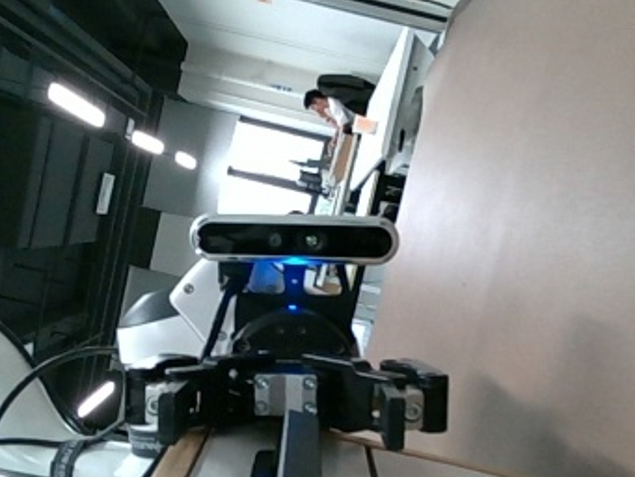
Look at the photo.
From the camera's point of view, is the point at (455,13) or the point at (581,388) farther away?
the point at (455,13)
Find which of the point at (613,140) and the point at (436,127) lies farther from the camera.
the point at (436,127)
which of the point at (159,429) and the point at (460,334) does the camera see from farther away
the point at (460,334)
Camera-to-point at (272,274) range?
43.6 cm
